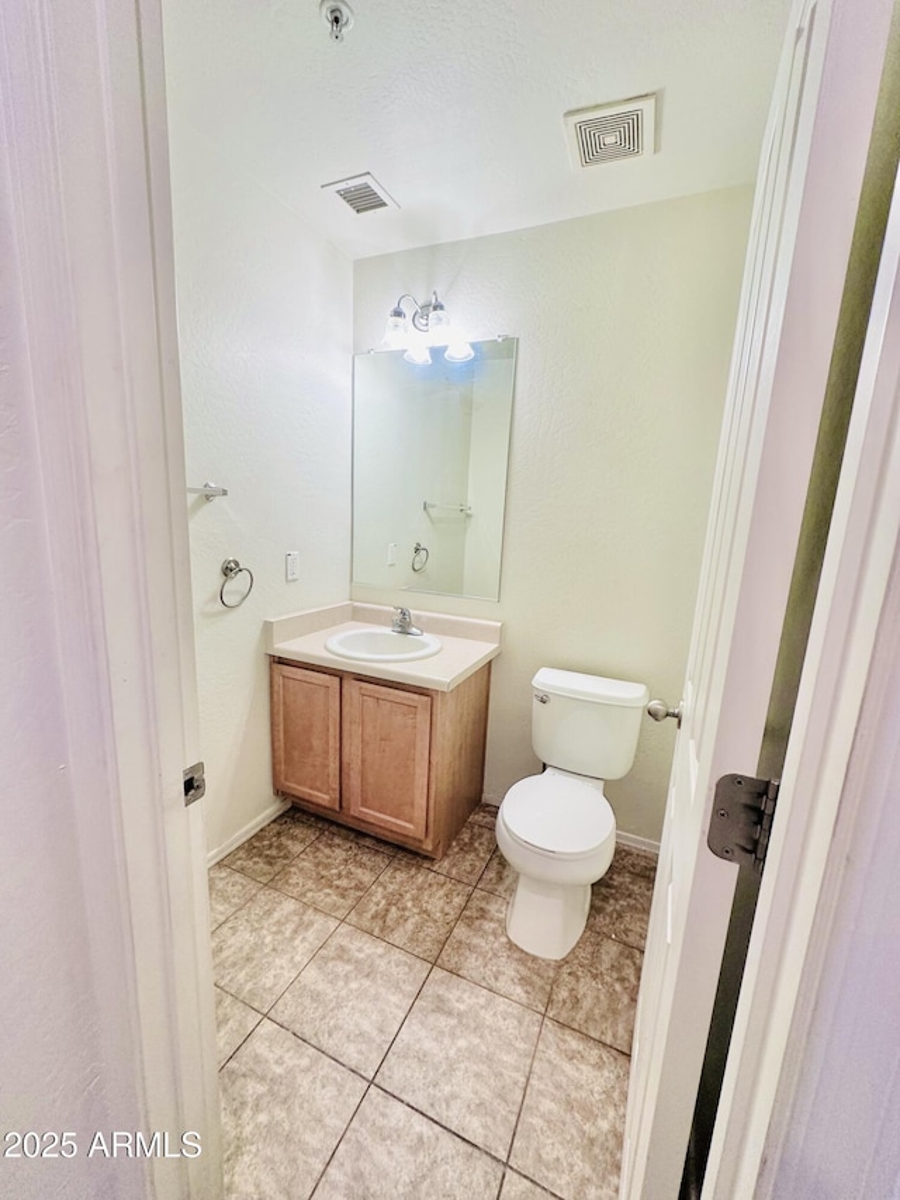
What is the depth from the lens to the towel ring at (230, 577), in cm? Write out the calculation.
Opposite edges: (234, 559), (234, 610)
Real size across the line of sight ~ 18.8 cm
Size in pixels = 610 - 559 = 51 px
Focal length ~ 460 px
Depth = focal length * real size / size in pixels = 460 * 18.8 / 51 = 169.6 cm
